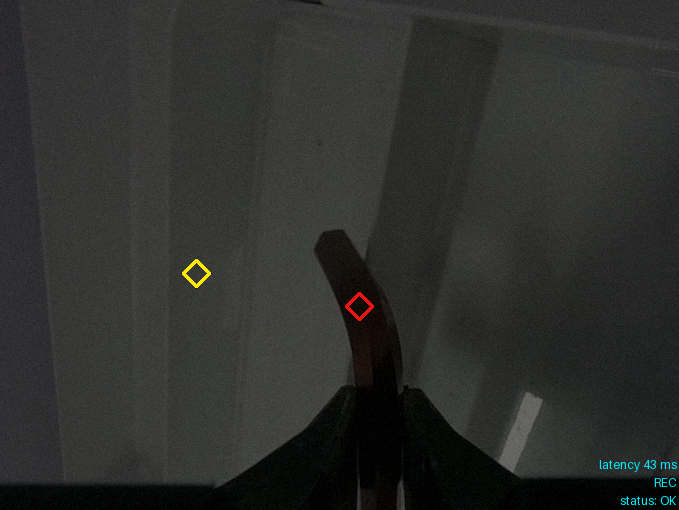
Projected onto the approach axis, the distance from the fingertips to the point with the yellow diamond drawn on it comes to 6.9 cm.
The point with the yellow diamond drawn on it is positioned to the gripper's left.
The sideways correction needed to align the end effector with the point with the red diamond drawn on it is 0.5 cm to the left.
